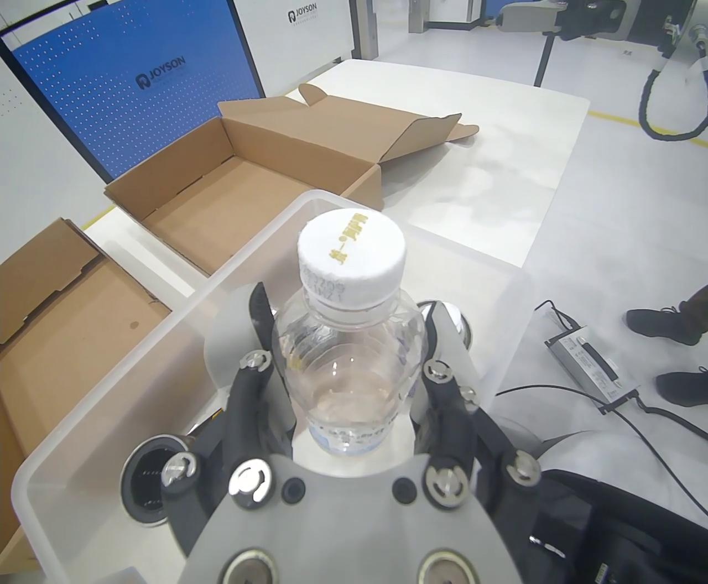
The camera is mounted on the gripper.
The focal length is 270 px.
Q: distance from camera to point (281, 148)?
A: 38.4 centimeters
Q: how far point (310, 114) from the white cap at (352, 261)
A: 52.8 centimeters
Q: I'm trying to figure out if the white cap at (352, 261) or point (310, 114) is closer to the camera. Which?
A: the white cap at (352, 261)
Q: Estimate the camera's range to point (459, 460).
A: 6.7 centimeters
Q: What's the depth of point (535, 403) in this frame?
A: 85.7 centimeters
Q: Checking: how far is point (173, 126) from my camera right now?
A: 196.5 centimeters
